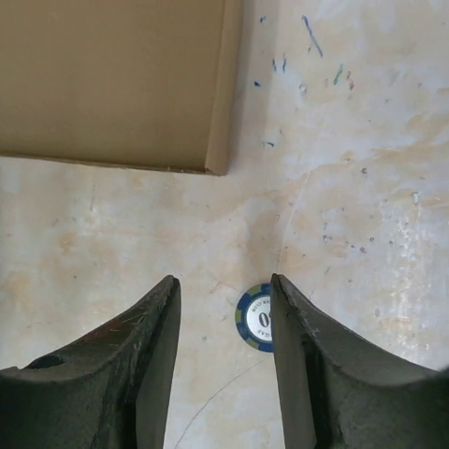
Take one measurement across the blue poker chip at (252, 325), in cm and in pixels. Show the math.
True span ≈ 3.5 cm
Edges: (251, 288), (254, 348)
Apparent span = √((254 - 251)² + (348 - 288)²) = 60 px
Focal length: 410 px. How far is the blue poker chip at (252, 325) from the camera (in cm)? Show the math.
Depth = focal length · true span / apparent span = 410 · 3.5 / 60 = 23.9 cm
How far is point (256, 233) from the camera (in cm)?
23.2
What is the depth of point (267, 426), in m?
0.239
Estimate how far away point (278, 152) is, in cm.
22.7
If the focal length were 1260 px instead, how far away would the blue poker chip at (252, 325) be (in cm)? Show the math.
Depth = focal length · true span / apparent span = 1260 · 3.5 / 60 = 73.5 cm
